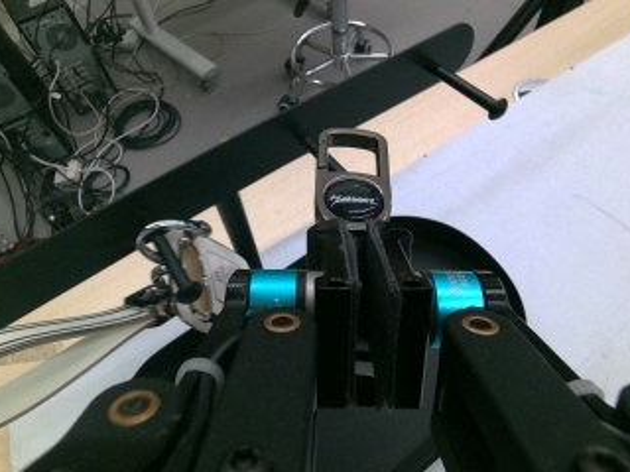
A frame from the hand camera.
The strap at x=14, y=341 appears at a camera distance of 0.116 m.
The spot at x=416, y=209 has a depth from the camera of 0.364 m.
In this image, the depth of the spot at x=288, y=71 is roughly 1.440 m.
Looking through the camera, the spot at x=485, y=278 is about 0.087 m away.
